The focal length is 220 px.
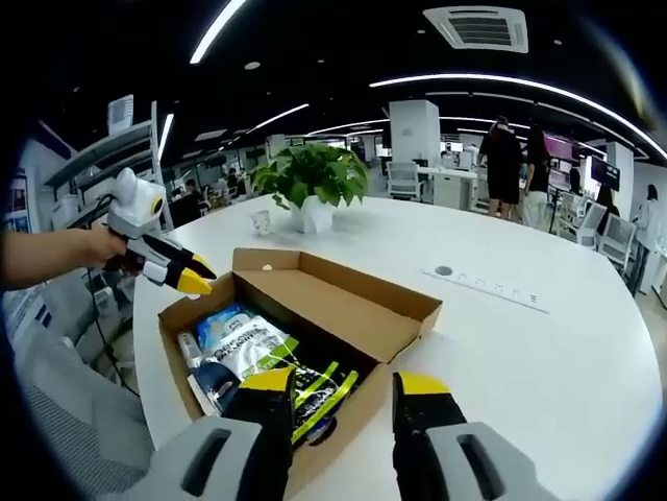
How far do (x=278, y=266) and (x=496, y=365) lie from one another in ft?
1.339

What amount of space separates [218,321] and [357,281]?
0.243m

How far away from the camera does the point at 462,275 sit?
1.399ft

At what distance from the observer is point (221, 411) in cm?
14.7

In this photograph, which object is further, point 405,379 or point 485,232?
point 485,232

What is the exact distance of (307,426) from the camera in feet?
0.463

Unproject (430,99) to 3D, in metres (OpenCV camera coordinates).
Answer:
(2.206, -4.249, 3.991)

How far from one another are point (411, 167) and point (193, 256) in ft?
10.608

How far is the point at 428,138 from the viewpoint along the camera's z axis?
14.142ft

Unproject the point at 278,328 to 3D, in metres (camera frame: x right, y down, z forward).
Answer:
(-0.083, 0.077, 0.270)

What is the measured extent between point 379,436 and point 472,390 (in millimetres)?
124

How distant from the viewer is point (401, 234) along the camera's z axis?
25.94 inches

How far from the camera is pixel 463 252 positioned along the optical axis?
1.713ft

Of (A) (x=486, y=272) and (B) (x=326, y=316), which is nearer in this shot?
(B) (x=326, y=316)

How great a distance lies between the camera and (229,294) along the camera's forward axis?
34.0 cm

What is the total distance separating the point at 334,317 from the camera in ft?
0.817

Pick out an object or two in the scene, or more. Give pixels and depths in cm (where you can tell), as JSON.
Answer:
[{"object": "box", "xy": [406, 334], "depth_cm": 24.1}, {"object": "green-and-black packet", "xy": [313, 386], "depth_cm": 17.8}, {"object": "potted plant", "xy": [313, 177], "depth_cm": 59.7}, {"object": "small white cup", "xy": [261, 221], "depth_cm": 74.1}, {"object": "socket strip", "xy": [490, 284], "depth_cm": 38.5}, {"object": "forearm", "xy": [52, 256]}]

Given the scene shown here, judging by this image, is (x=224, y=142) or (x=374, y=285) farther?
(x=224, y=142)
